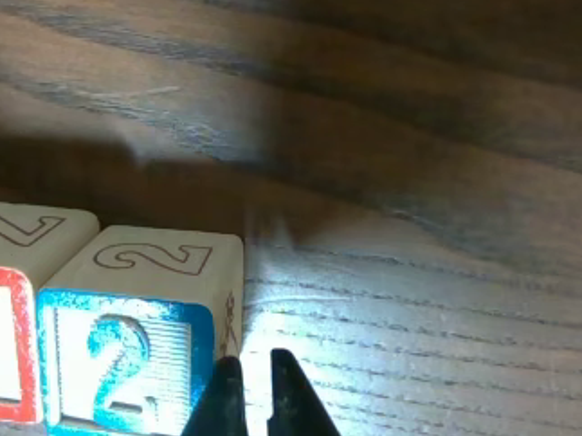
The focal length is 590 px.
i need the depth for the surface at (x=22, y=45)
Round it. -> Close to 4 inches.
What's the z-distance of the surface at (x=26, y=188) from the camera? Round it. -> Its depth is about 5 inches.
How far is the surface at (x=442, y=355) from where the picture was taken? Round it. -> Its depth is about 5 inches.
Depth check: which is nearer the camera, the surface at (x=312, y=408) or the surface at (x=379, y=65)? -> It's the surface at (x=312, y=408).
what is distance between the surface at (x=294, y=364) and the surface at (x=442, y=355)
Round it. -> I get 2 inches.
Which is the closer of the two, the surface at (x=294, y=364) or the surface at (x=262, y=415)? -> The surface at (x=294, y=364) is closer.
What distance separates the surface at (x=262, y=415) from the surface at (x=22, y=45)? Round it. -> Roughly 4 inches in a straight line.
